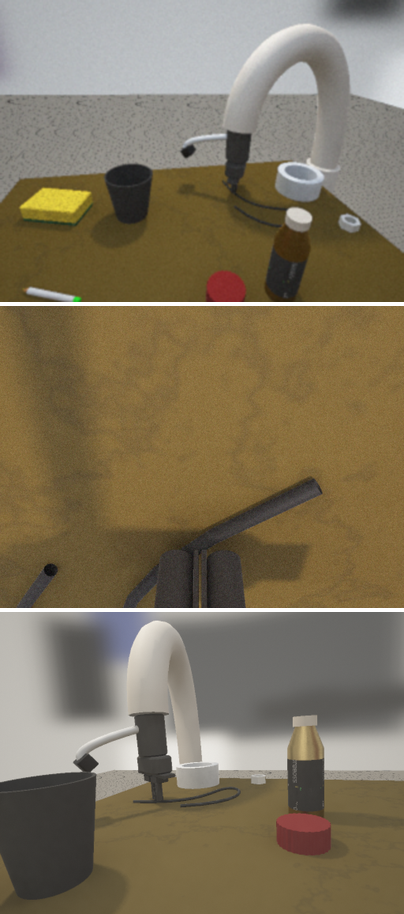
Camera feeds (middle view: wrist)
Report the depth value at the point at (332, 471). 4.2 inches
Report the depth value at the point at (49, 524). 4.8 inches
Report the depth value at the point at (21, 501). 4.5 inches
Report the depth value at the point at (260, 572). 5.6 inches
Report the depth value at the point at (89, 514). 4.7 inches
